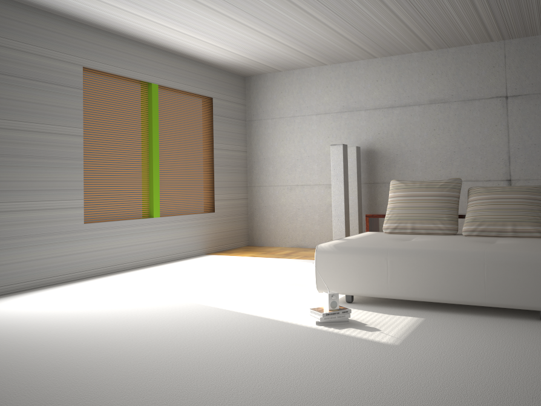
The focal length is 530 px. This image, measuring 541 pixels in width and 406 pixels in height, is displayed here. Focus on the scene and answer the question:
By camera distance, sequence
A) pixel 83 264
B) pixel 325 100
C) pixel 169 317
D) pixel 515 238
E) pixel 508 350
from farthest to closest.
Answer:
pixel 325 100 > pixel 83 264 > pixel 515 238 > pixel 169 317 > pixel 508 350

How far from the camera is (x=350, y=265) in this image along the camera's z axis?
15.7 ft

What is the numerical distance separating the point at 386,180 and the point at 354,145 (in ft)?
2.62

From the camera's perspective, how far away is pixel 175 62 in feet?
26.4

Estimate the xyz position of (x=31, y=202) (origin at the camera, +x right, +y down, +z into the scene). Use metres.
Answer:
(-2.62, -0.01, 5.87)

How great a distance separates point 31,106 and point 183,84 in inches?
110

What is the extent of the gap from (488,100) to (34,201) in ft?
20.8

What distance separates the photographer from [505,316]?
4.29 meters

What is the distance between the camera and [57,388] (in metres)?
2.93

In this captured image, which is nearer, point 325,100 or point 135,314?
point 135,314

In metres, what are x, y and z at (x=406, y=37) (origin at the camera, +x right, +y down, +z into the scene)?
(1.94, -2.35, 7.47)

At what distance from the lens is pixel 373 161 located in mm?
8743

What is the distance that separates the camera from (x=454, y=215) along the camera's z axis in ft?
18.6

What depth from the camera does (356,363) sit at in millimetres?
3240

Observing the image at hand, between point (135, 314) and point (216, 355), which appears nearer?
point (216, 355)

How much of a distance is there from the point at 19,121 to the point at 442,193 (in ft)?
15.2

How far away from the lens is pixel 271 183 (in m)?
9.67

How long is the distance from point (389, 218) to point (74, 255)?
3698mm

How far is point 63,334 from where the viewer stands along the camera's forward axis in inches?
158

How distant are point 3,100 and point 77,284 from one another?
2.18m

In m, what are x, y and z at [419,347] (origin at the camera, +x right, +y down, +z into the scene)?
(0.96, 0.93, 3.53)

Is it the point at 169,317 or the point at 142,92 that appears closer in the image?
the point at 169,317

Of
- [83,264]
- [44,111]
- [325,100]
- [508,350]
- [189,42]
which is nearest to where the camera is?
[508,350]
